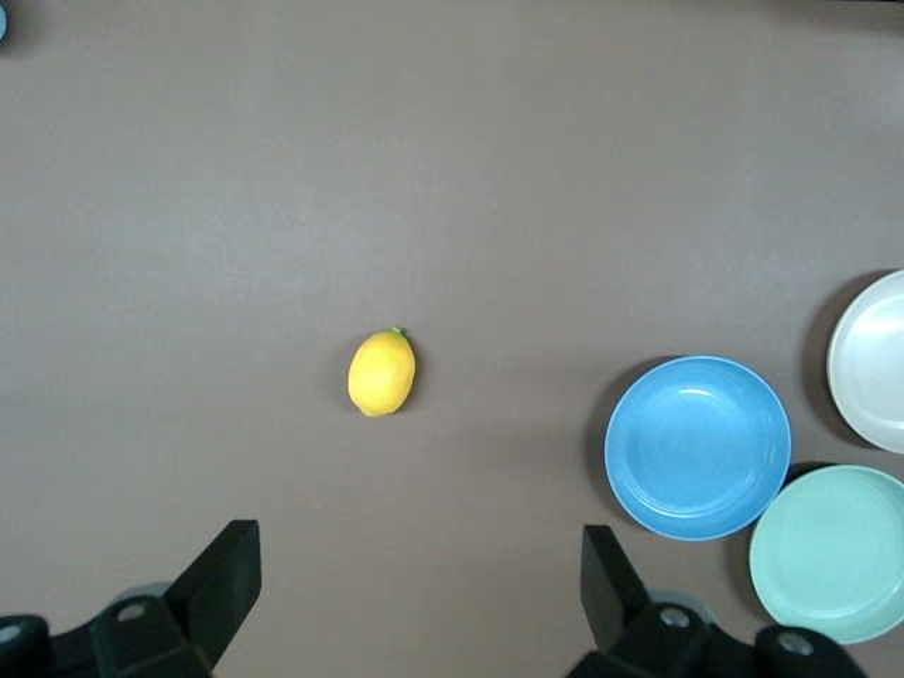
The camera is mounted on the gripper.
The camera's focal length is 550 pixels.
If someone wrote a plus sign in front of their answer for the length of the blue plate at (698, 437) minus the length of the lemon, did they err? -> no
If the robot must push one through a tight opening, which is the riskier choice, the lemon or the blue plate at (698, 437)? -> the blue plate
